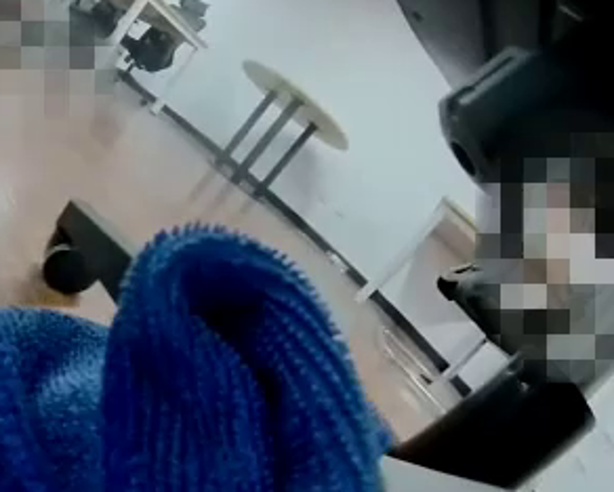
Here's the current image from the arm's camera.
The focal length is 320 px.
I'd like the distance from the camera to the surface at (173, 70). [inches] Approximately 104.8 inches
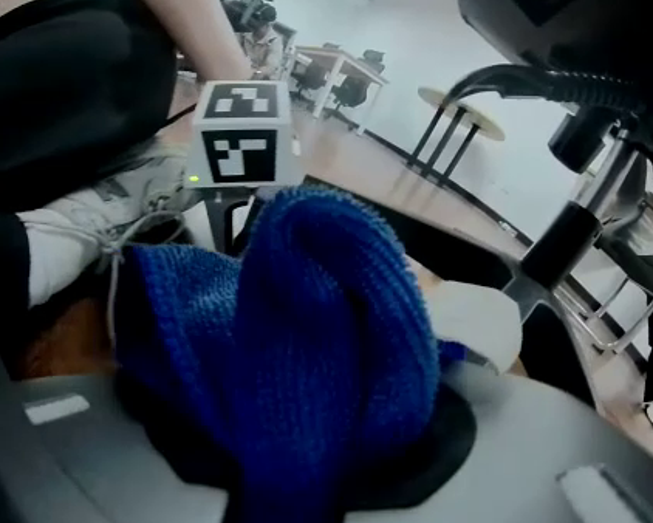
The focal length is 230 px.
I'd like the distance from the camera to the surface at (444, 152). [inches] Approximately 86.5 inches
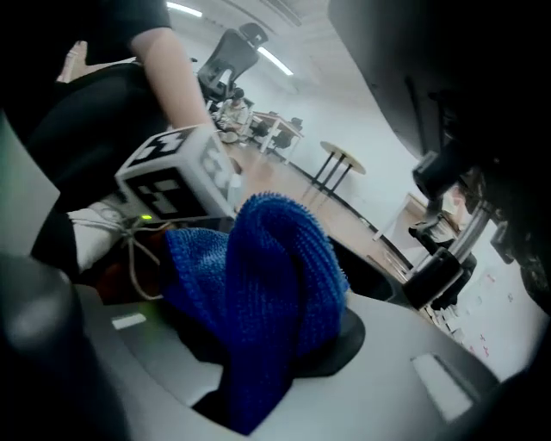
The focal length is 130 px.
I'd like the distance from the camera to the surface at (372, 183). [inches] Approximately 80.0 inches
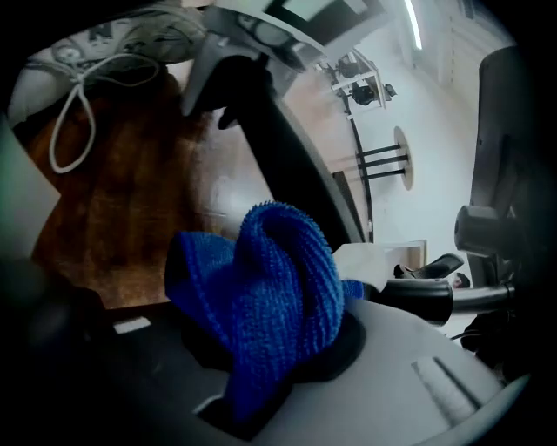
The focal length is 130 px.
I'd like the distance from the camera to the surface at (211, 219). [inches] Approximately 6.5 inches
